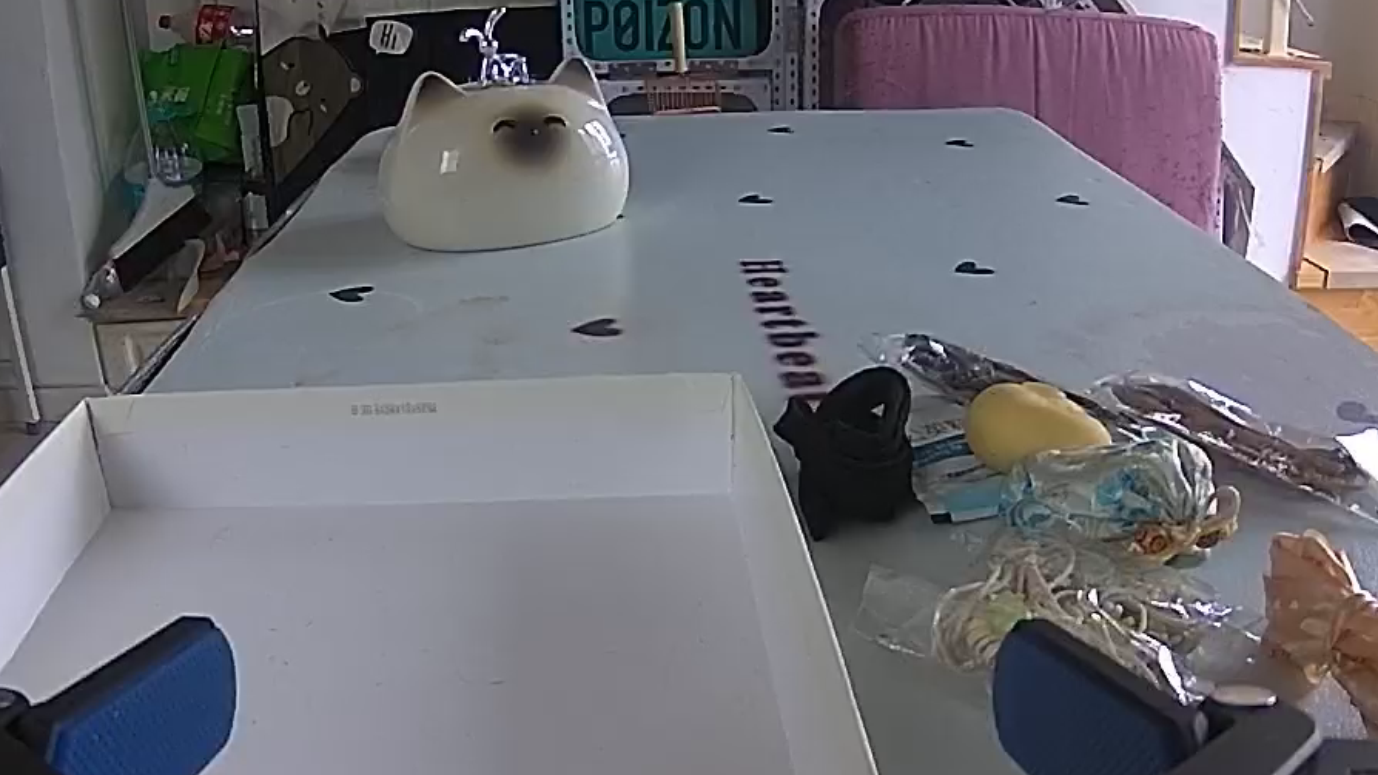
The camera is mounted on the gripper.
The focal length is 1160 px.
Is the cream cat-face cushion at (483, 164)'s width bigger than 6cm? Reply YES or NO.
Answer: YES
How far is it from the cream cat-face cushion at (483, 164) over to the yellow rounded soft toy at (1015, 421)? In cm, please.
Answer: 44.7cm
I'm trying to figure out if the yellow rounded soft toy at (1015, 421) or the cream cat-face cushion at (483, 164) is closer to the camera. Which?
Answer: the yellow rounded soft toy
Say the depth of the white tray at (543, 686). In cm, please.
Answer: 35.1cm
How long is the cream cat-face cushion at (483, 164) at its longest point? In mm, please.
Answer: 173mm
